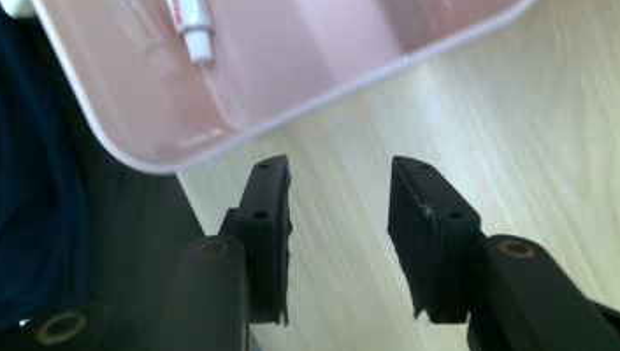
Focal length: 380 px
pixel of the box ... <304, 86>
depth to the small white tube ... 8.7in
